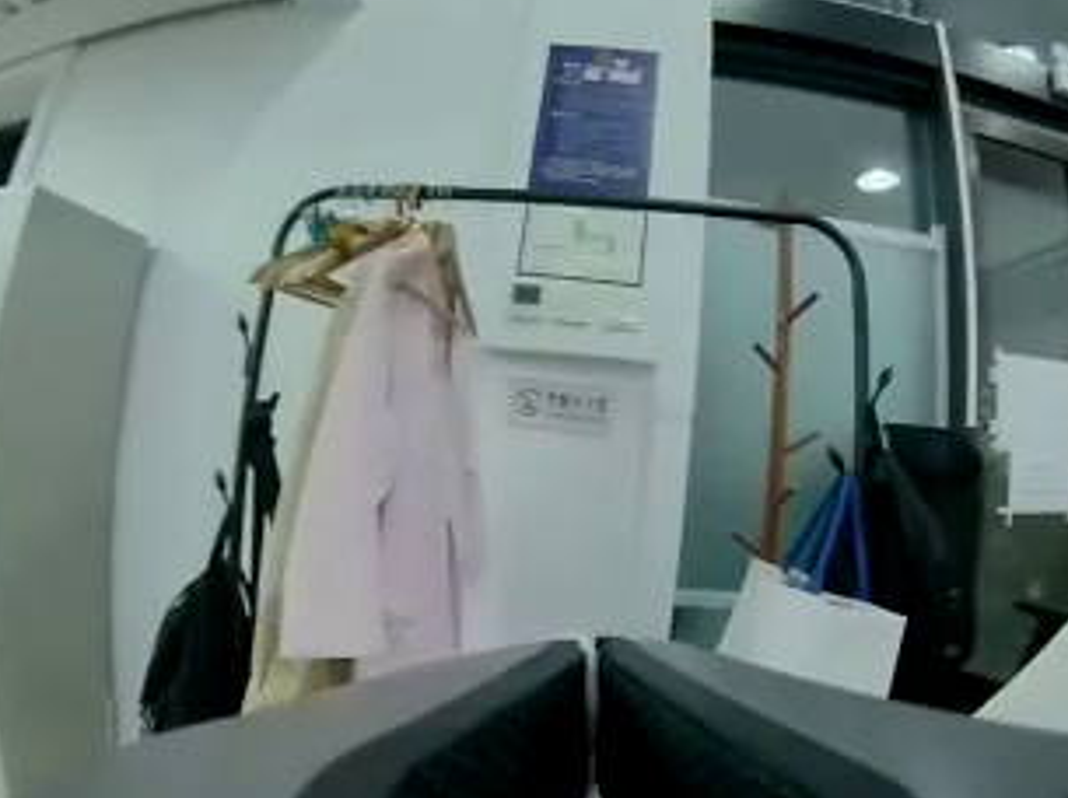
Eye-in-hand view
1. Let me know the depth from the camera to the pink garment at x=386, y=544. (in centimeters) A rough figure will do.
65 centimeters
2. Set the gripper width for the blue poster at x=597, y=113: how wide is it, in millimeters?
289 millimeters
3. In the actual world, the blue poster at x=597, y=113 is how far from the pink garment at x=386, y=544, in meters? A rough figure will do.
1.15 meters
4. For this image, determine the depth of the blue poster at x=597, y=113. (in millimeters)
1286 millimeters
